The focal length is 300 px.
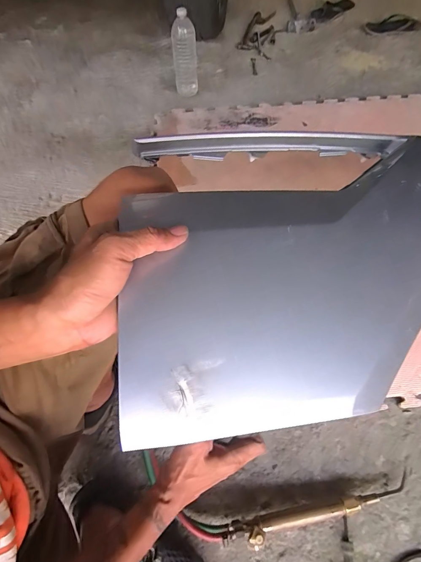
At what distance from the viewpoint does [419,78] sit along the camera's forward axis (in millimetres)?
1256

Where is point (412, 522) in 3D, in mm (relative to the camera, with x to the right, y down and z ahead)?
(363, 434, 545)

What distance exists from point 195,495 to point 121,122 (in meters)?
1.108

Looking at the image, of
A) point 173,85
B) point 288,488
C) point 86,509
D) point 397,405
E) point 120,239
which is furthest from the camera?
point 173,85

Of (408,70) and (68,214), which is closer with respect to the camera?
(68,214)

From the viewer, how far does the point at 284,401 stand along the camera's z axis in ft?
0.856

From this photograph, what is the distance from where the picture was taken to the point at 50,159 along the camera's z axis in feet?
3.265

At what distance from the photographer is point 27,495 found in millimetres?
309

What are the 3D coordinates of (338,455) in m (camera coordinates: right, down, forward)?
(0.251, 0.342, 0.597)

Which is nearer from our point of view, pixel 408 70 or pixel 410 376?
pixel 410 376

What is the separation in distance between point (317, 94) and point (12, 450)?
1.389 meters

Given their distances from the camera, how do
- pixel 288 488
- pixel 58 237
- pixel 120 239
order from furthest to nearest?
pixel 288 488 → pixel 58 237 → pixel 120 239

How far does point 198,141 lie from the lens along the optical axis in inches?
15.64

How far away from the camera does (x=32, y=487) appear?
32.0 cm

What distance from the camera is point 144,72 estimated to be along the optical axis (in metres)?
1.249

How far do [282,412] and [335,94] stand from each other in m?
1.341

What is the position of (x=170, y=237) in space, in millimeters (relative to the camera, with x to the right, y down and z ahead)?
(-34, -37, 255)

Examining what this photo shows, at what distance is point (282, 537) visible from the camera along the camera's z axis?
1.763 feet

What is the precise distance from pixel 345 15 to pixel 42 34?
149.2 cm

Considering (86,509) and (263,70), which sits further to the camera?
(263,70)

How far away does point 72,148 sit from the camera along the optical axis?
3.413ft

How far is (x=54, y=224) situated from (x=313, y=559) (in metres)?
0.667

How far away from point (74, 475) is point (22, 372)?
0.366 metres
